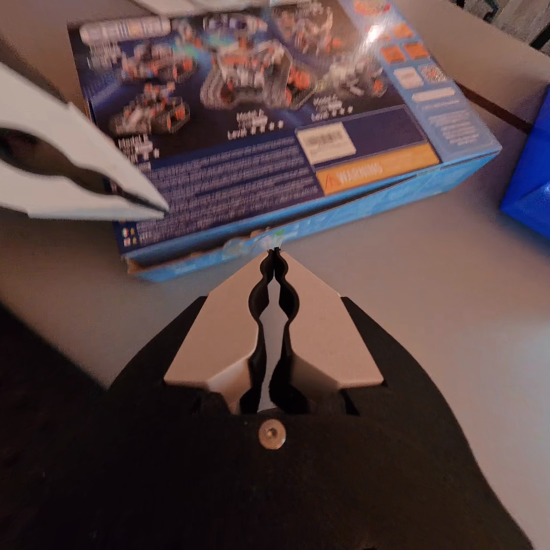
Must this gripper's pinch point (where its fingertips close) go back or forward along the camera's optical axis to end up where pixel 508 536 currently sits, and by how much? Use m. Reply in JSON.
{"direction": "back", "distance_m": 0.112}

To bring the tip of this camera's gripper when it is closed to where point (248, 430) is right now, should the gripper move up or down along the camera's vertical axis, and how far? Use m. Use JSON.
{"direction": "down", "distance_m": 0.049}

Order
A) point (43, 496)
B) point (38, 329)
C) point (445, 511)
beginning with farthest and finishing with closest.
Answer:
1. point (38, 329)
2. point (43, 496)
3. point (445, 511)

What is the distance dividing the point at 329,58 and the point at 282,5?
0.251 feet

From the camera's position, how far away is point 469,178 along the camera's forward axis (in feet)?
0.88

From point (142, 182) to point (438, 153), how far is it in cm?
22.7

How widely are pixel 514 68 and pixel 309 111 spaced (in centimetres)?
38.1

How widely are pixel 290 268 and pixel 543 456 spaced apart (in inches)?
10.99

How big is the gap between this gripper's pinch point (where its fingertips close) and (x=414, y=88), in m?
0.21

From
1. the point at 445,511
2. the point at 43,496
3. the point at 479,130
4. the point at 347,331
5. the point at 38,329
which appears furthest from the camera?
the point at 479,130

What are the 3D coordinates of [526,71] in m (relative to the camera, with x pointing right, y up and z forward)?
(0.362, 0.293, 0.332)

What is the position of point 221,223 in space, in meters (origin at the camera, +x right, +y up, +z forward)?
(-0.036, 0.035, 0.157)

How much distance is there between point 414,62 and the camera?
21.8 centimetres

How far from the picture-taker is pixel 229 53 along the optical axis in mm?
197

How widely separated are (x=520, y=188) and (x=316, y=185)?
0.762 feet

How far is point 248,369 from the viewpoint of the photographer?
0.07 m

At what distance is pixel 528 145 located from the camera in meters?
0.28

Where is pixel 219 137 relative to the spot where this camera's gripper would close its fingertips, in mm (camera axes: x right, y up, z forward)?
(-42, 89, 22)

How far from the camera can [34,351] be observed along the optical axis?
163 mm

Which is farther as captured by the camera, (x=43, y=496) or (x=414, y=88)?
(x=414, y=88)

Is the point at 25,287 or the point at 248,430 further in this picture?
the point at 25,287

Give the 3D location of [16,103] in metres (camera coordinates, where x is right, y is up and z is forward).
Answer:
(-0.117, 0.077, 0.104)

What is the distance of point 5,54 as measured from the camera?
3.89 inches

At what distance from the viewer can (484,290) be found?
0.754 feet

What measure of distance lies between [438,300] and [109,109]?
12.65 inches

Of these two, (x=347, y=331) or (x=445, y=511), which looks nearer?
(x=445, y=511)

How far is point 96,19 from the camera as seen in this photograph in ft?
0.90
